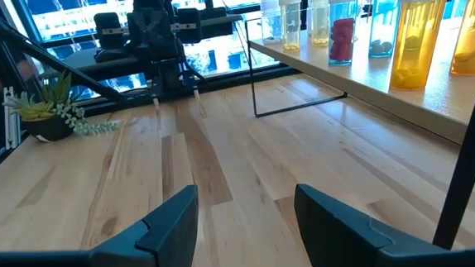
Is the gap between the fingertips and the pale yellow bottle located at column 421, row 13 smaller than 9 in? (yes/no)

yes

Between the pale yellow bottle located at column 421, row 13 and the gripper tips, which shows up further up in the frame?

the pale yellow bottle located at column 421, row 13

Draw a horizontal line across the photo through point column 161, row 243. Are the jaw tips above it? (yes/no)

yes

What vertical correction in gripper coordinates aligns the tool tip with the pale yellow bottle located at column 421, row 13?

up 3.0 in

